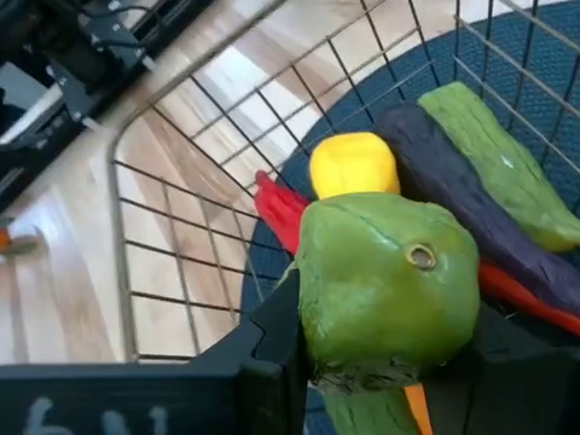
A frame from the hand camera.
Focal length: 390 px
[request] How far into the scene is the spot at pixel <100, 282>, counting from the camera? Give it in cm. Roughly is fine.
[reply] ~39 centimeters
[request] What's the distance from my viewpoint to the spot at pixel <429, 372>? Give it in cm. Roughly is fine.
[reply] ~8 centimeters
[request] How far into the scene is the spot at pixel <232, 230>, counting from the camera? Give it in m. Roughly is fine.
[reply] ~0.33 meters
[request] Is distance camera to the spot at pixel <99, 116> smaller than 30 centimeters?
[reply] no
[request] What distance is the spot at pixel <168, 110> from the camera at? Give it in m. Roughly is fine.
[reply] ~0.46 meters
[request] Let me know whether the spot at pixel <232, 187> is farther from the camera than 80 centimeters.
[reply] no
